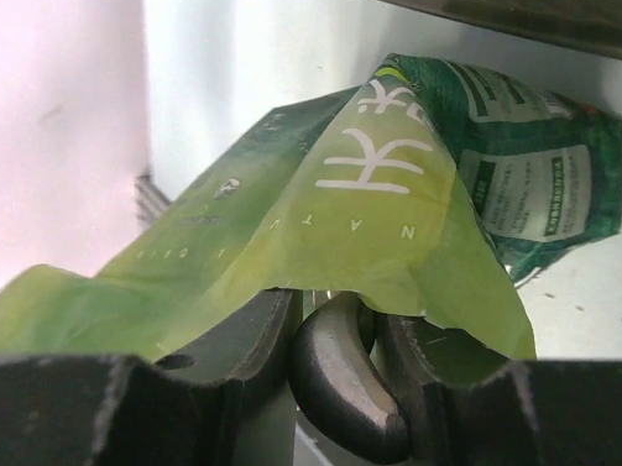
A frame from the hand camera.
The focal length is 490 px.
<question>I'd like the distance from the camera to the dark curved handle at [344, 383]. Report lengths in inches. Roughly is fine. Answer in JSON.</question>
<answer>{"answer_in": 4}</answer>
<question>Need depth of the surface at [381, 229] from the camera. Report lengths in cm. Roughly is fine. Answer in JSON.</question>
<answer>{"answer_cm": 13}</answer>
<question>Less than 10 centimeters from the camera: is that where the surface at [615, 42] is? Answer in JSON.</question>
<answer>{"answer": false}</answer>
